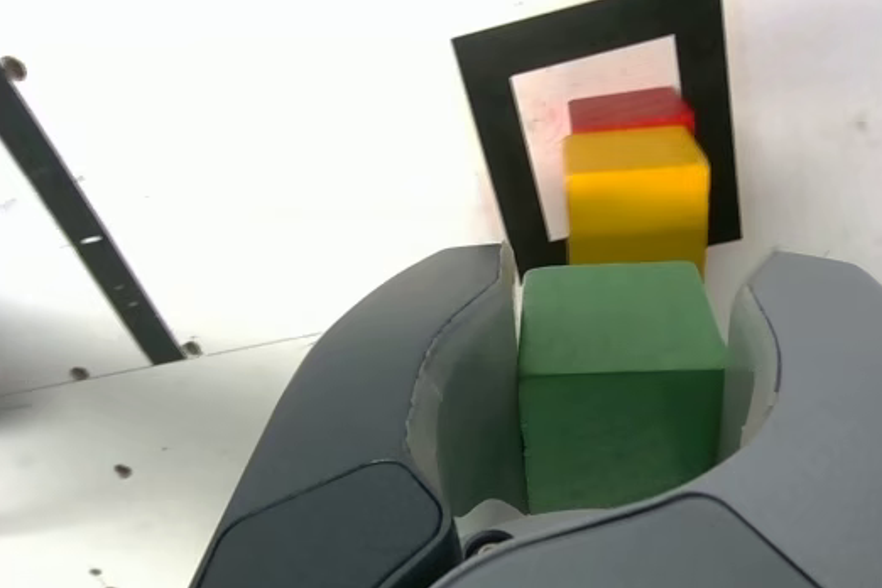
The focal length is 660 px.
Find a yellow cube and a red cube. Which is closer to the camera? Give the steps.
Yellow cube: at (637, 183), depth ≈ 18.1 cm
Red cube: at (651, 107), depth ≈ 22.7 cm
Compare the depths: 18.1 < 22.7
Closer: yellow cube
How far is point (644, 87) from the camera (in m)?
0.25
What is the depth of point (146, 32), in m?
0.24
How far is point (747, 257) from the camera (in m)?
0.28
